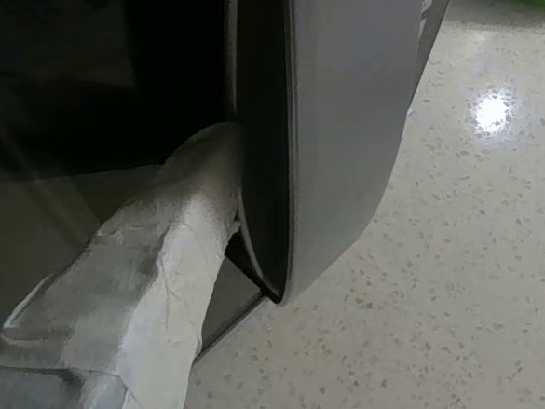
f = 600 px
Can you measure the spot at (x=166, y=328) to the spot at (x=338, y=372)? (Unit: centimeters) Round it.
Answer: 19cm
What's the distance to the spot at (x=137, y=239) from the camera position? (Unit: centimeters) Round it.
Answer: 10cm
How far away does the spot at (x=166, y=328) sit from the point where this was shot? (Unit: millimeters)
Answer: 91mm
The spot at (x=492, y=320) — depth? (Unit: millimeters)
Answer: 279mm
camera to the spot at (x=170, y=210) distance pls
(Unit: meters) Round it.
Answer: 0.10m
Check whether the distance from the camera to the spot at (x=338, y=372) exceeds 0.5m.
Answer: no
